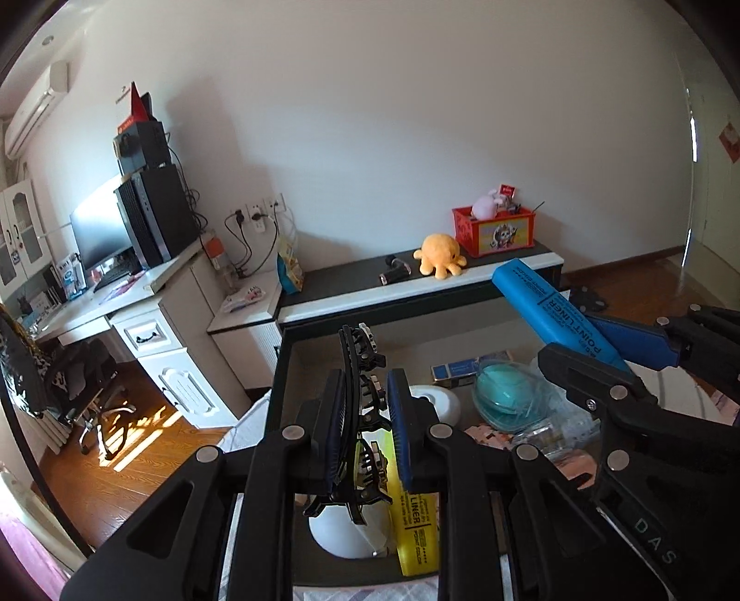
I want to know how far the surface at (x=220, y=387) is from the camera. Report lengths in mm.
1016 millimetres

between the surface at (x=398, y=309) and the surface at (x=161, y=241) which is further from camera
the surface at (x=161, y=241)

Going by depth from the camera, is the surface at (x=152, y=209) the nearer one relative to the surface at (x=274, y=161)? Write 1 for yes and 0 for no.
1

Depth reading at the surface at (x=368, y=101) in mm?
972 millimetres

